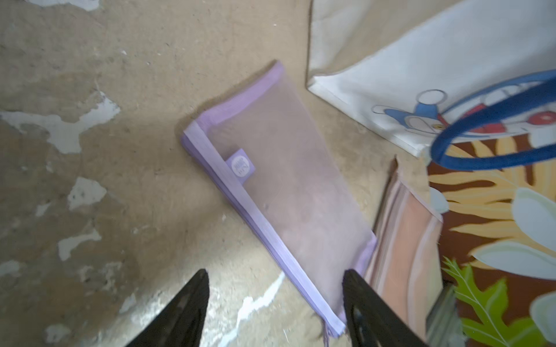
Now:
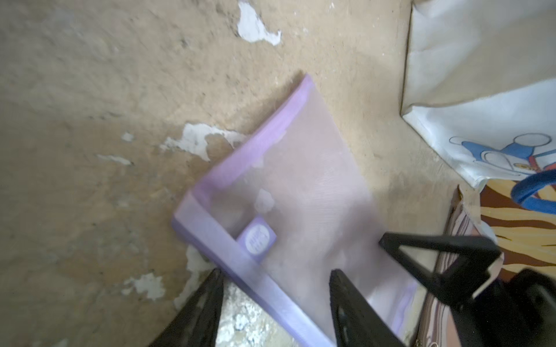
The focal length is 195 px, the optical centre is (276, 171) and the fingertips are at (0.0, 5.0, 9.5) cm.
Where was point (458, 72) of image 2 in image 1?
[353, 35]
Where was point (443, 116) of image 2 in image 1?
[351, 84]
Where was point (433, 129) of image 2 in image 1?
[350, 100]
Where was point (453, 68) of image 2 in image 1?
[350, 32]
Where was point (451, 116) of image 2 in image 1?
[357, 83]
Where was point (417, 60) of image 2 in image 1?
[319, 30]
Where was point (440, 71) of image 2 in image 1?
[339, 37]
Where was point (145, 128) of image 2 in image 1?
out of view
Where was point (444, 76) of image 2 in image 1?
[344, 42]
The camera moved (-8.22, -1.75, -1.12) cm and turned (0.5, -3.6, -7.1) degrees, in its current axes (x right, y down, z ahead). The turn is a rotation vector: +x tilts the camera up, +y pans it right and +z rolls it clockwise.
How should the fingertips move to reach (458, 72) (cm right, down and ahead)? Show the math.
Match in image 1: (353, 35)
Lens distortion: small
With the camera's turn undone = (353, 35) rotated by (-0.5, 3.6, 7.1) degrees = (384, 45)
Disparity in x = 384 - 458 = -74 px
Pixels from centre = 384 - 276 = 108 px
Depth = (focal length * move right - pixels from centre * move ahead) / disparity = (195 * (-8.22) - 108 * (-1.12)) / (-74) = (-1602.9 - (-120.96)) / (-74) = -1481.94 / (-74) = 20.0 cm
Right of the camera: about 18.7 cm
Down from the camera: about -9.6 cm
From the fingertips = (right, down, depth) - fingertips = (18.7, -9.6, 20.0) - (0.0, 5.0, 9.5) = (18.7, -14.6, 10.5) cm
Is that point where the fingertips would close? no
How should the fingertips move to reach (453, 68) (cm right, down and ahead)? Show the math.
Match in image 1: (350, 32)
Lens distortion: small
With the camera's turn undone = (350, 32) rotated by (-0.5, 3.6, 7.1) degrees = (381, 42)
Disparity in x = 381 - 453 = -72 px
Pixels from centre = 381 - 276 = 105 px
Depth = (focal length * move right - pixels from centre * move ahead) / disparity = (195 * (-8.22) - 105 * (-1.12)) / (-72) = (-1602.9 - (-117.6)) / (-72) = -1485.3 / (-72) = 20.6 cm
Right of the camera: about 18.7 cm
Down from the camera: about -10.2 cm
From the fingertips = (right, down, depth) - fingertips = (18.7, -10.2, 20.6) - (0.0, 5.0, 9.5) = (18.7, -15.2, 11.1) cm
Is that point where the fingertips would close? no
